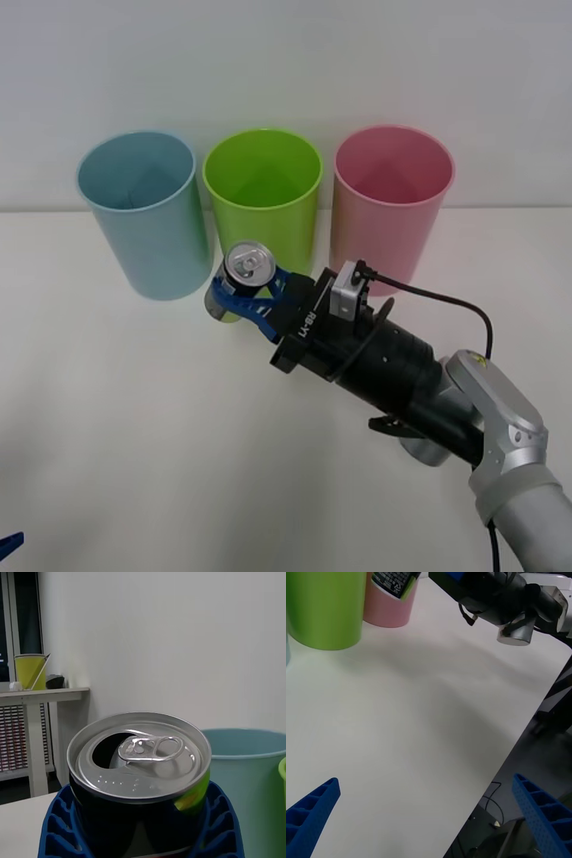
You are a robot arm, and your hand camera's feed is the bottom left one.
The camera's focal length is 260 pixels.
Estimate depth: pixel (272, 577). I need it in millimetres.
421 mm
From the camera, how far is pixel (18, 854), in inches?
19.6 in
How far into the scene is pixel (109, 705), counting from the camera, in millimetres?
1209 mm
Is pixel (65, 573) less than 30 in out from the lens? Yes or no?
no
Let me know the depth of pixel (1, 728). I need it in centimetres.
305.3 cm
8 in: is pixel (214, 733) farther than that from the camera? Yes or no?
yes
